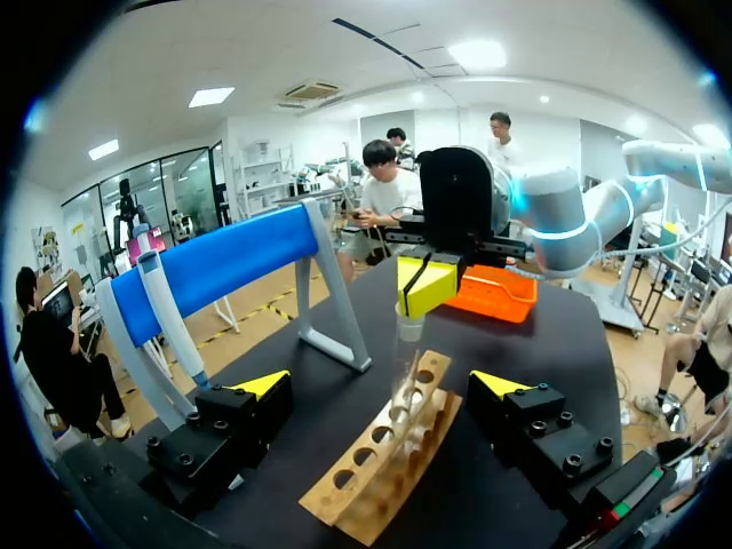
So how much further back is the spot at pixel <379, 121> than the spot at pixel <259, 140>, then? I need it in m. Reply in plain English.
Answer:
Approximately 1.42 meters.
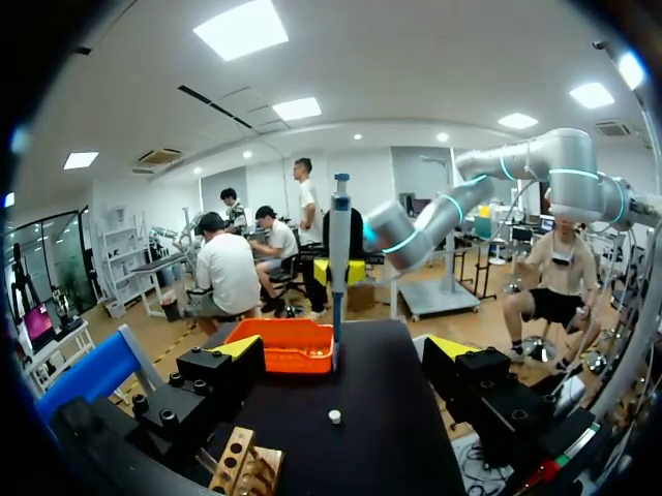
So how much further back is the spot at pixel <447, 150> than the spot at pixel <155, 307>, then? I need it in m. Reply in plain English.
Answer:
Approximately 2.09 meters.
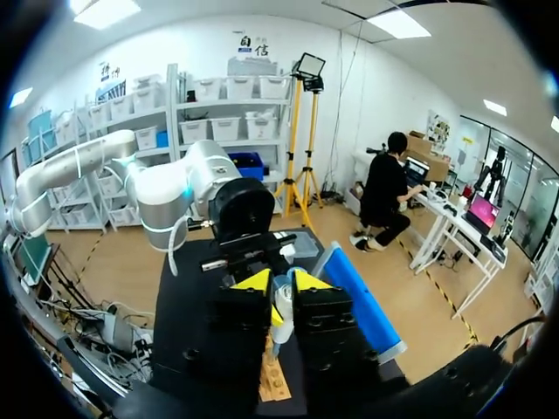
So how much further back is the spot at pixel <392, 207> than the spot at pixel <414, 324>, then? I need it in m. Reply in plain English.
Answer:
Approximately 0.56 meters.
